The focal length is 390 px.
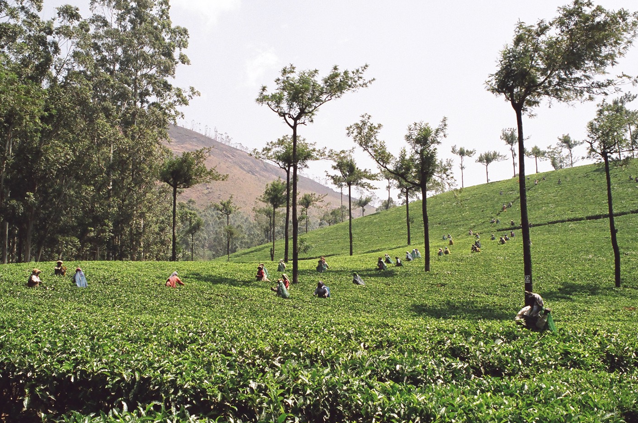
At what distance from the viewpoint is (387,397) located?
18.7 feet

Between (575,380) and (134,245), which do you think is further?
(134,245)

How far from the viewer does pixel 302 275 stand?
31.6m

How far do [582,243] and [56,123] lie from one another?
187 ft

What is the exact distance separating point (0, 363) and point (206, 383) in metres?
4.34

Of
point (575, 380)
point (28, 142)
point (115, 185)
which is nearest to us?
point (575, 380)

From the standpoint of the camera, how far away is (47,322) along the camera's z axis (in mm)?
11001

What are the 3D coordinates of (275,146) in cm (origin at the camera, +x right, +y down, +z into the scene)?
(-375, -569, 3416)

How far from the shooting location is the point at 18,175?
4343cm

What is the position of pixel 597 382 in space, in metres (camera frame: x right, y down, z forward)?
(4.76, 2.92, 6.58)

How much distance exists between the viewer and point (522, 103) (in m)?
21.5

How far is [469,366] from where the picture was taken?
7.68 m

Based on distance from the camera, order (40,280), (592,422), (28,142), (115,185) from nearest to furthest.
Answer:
(592,422) < (40,280) < (28,142) < (115,185)

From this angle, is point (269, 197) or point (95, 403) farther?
point (269, 197)

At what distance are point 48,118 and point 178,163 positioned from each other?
1541 cm

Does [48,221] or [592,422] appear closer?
[592,422]

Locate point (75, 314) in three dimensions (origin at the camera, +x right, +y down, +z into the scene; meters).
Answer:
(-8.03, 3.41, 13.06)

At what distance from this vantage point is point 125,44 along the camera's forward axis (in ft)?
181

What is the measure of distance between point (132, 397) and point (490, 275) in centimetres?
2924

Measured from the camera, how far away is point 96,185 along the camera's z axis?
163ft

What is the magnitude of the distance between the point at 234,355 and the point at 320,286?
628 inches

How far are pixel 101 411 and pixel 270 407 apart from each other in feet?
7.19

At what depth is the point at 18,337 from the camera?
8497 mm
